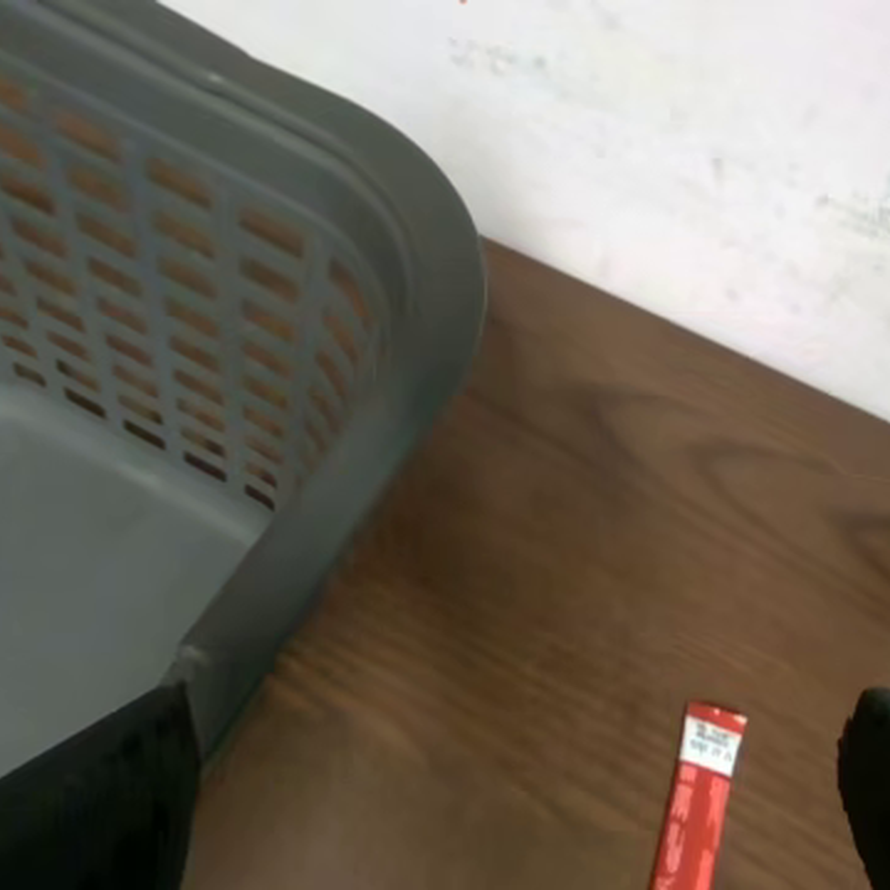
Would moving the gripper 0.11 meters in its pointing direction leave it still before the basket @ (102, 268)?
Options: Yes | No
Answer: Yes
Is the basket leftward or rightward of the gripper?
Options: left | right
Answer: left
